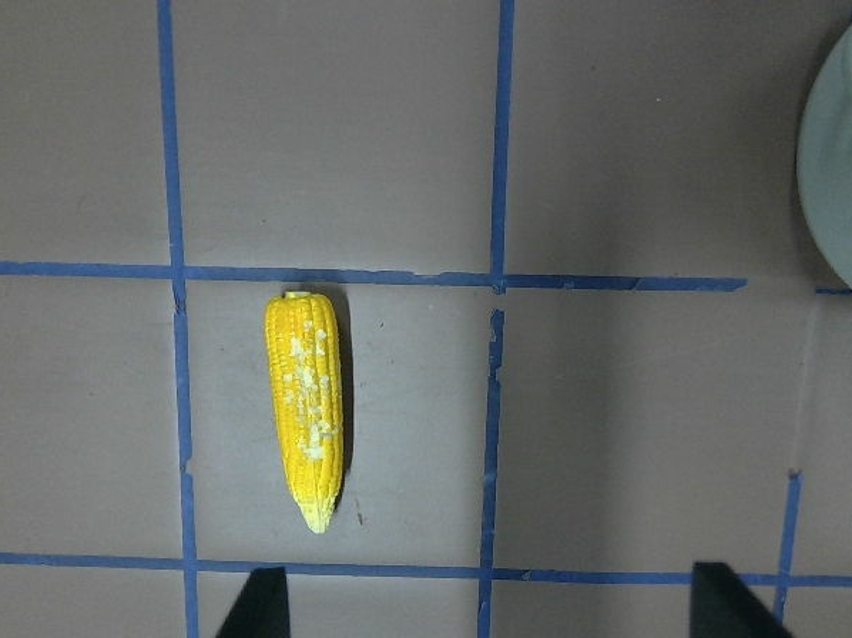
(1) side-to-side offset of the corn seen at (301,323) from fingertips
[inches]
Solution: left by 4.1
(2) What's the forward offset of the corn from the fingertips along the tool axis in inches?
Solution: 11.7
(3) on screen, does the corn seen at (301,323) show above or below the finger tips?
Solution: above
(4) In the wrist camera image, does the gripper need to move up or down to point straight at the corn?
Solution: up
